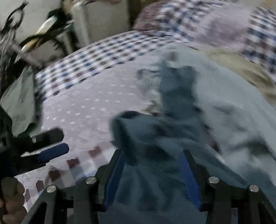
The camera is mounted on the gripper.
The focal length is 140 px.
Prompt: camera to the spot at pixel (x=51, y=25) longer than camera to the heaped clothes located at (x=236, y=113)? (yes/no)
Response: yes

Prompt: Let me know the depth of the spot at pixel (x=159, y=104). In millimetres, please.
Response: ~292 millimetres

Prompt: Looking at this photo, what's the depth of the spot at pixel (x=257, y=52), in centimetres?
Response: ~35.3 centimetres

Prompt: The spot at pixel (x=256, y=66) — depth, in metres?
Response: ~0.287 metres

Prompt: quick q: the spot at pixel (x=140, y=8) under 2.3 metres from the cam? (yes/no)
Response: yes

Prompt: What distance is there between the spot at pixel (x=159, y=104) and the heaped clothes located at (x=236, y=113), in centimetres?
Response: ~15.7 centimetres

